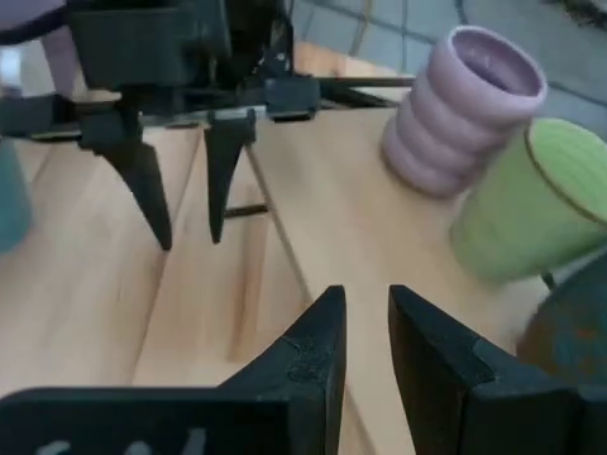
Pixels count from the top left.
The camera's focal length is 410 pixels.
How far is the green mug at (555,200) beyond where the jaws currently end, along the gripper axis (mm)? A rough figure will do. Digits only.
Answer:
117
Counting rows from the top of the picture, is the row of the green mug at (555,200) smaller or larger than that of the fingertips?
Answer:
smaller
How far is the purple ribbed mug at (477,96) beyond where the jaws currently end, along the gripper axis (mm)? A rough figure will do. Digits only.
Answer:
178
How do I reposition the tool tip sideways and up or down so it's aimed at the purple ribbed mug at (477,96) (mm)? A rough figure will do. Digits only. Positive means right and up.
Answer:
+82, +44
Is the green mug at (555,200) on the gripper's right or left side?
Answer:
right
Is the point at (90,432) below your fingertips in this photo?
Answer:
yes
